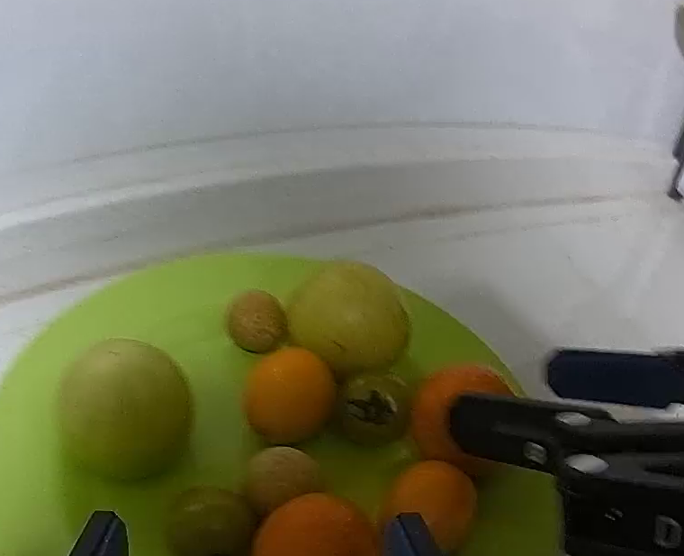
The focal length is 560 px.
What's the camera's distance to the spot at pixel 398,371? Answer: 240 mm
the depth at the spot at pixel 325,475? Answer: 195 mm
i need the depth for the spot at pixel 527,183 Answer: 423 mm
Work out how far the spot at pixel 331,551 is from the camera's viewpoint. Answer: 134 mm
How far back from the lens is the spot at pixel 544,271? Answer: 356 mm
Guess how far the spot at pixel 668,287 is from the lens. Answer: 383 mm
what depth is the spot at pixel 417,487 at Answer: 166 mm
